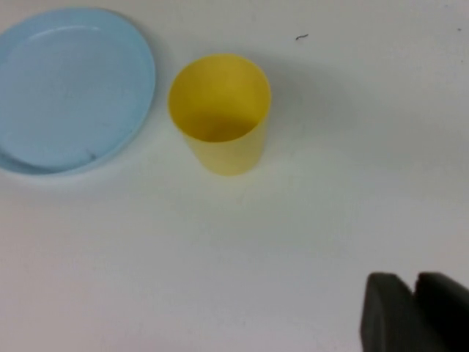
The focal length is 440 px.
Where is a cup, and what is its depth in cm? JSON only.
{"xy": [218, 102], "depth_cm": 38.4}
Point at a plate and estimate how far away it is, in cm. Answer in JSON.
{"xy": [77, 66], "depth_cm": 44.7}
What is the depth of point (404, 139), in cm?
38.6
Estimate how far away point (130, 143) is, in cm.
41.1
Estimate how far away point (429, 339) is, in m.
0.08
